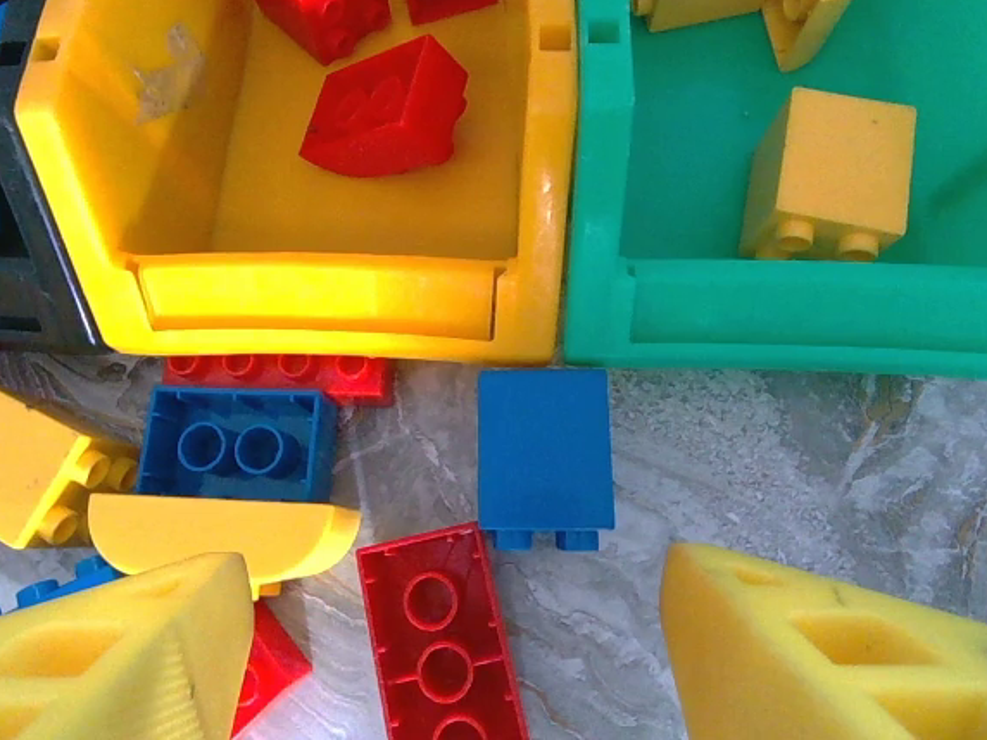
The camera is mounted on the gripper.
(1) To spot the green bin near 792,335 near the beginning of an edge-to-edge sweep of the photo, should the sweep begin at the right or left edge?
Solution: right
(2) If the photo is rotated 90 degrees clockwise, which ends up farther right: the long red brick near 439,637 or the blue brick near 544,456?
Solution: the blue brick
